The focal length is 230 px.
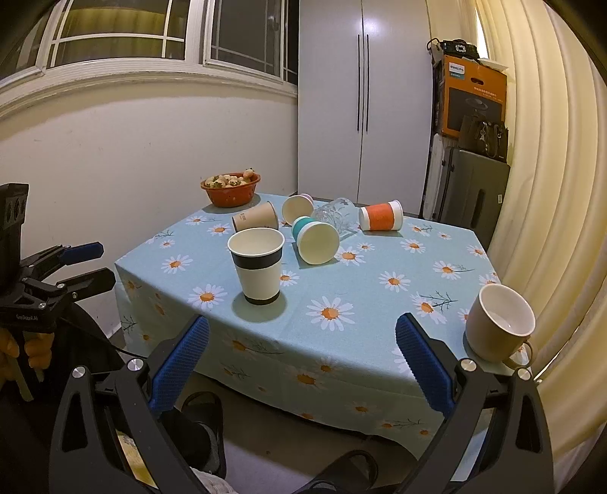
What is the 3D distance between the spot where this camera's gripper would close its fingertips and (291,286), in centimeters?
23.3

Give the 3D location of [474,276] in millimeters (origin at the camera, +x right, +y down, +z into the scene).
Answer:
(349, 46, 370)

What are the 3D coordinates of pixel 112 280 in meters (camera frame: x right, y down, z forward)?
(-0.150, 0.022, 0.140)

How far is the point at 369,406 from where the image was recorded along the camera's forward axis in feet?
0.873

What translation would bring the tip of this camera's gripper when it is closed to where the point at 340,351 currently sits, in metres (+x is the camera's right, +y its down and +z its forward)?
(0.046, 0.080, 0.127)

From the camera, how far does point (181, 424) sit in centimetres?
31.9

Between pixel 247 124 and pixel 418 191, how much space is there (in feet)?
4.180

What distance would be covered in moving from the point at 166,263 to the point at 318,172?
62.16 inches

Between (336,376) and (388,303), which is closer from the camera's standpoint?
(336,376)

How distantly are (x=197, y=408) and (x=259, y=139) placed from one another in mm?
1383

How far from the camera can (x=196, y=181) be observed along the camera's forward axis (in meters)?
0.935

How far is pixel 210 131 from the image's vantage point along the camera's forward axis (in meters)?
0.918

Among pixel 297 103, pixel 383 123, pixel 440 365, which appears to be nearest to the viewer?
pixel 440 365

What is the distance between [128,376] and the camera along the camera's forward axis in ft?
0.182

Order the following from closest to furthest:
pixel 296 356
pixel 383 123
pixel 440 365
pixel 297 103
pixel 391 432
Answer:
pixel 440 365
pixel 296 356
pixel 391 432
pixel 383 123
pixel 297 103

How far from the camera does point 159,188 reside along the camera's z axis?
2.468ft

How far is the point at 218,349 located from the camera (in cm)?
34.6

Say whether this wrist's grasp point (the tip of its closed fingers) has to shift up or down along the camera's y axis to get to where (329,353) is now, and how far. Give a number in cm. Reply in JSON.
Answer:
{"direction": "down", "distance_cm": 8.2}

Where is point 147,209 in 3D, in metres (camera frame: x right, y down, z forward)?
(-0.571, -0.162, 0.726)

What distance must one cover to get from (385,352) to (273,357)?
0.144 meters

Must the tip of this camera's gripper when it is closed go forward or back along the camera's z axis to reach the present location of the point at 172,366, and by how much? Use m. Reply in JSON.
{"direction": "back", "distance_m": 0.059}

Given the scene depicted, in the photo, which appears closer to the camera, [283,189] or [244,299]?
[244,299]

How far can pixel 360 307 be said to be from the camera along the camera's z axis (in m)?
0.320

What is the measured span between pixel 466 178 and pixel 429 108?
678 mm

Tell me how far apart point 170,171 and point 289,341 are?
0.835 m

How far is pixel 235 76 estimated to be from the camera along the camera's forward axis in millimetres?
901

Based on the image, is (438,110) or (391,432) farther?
(438,110)
